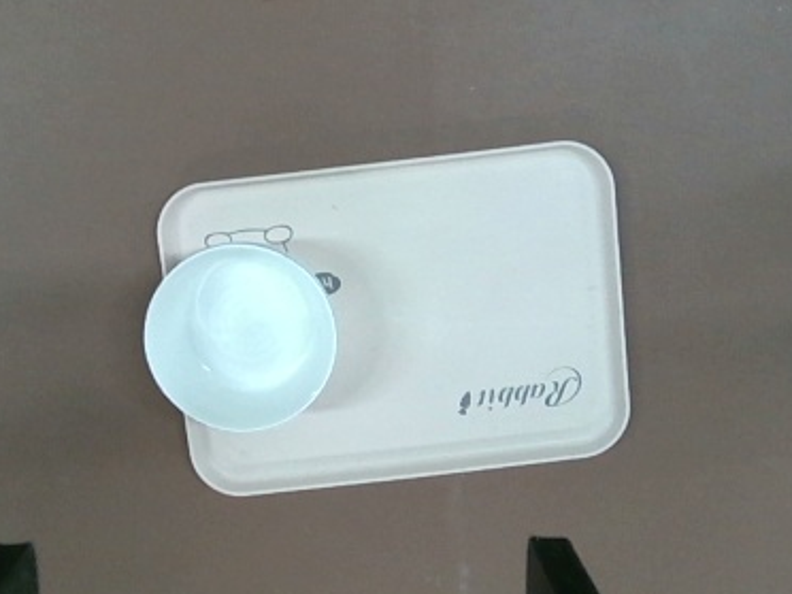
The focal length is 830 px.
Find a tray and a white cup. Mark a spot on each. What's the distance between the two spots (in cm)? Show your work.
Tray: at (467, 267), depth ≈ 56.2 cm
White cup: at (239, 331), depth ≈ 55.4 cm
Offset in the image plane ≈ 16.0 cm
Depth offset = 56.2 − 55.4 = 0.8 cm
Straight-line distance = √(offset in the image plane² + depth offset²) = √(16.0² + 0.8²) = 16.0 cm
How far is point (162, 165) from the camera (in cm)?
55.5
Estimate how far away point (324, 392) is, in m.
0.575
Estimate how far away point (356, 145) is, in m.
0.552
